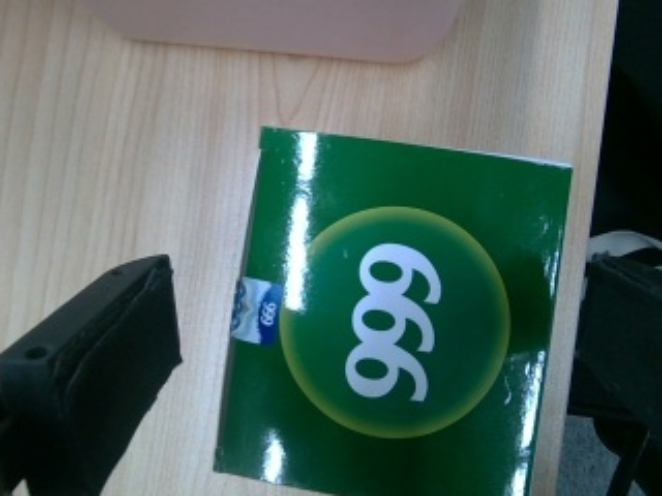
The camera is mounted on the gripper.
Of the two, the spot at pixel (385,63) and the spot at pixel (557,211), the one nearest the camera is the spot at pixel (557,211).
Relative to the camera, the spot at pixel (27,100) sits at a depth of 0.197 meters.
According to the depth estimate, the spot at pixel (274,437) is 0.108 meters from the camera.
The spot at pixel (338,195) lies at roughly 0.109 meters from the camera.
